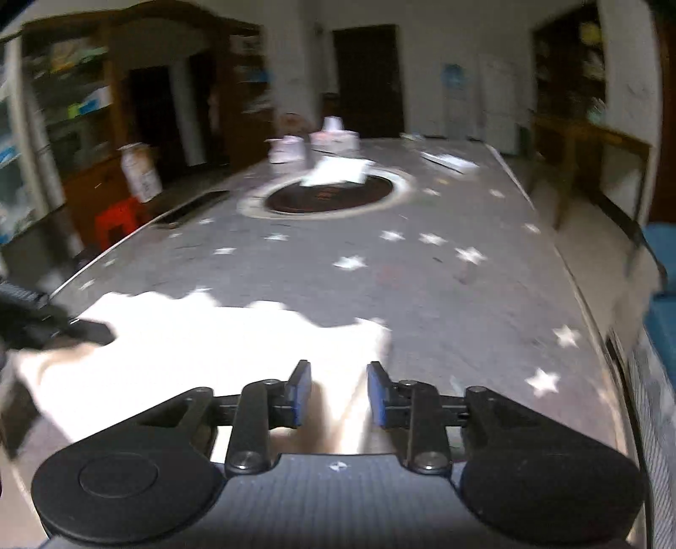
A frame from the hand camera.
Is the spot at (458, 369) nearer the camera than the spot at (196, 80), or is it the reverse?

spot at (458, 369)

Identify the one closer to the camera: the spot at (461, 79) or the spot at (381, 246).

spot at (381, 246)

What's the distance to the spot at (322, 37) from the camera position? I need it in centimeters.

357.9

